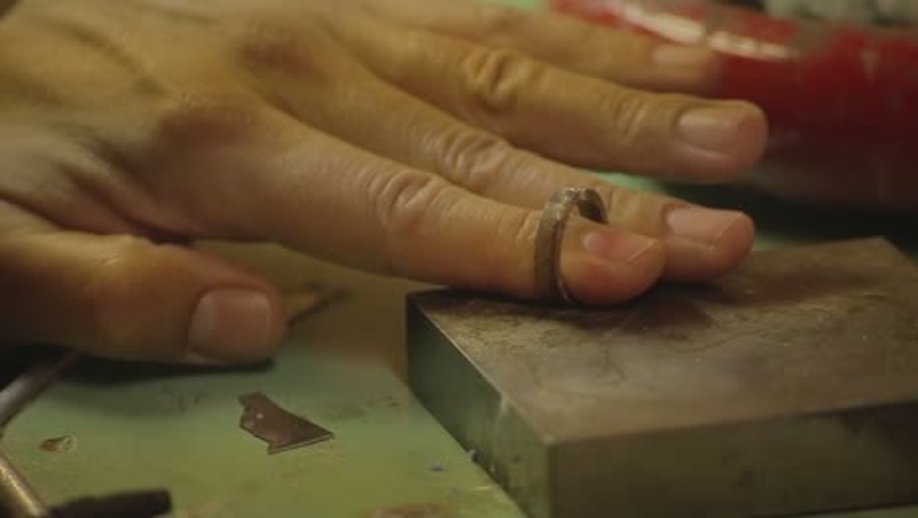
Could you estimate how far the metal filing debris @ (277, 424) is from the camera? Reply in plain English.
The metal filing debris @ (277, 424) sits about 36.9 centimetres away.
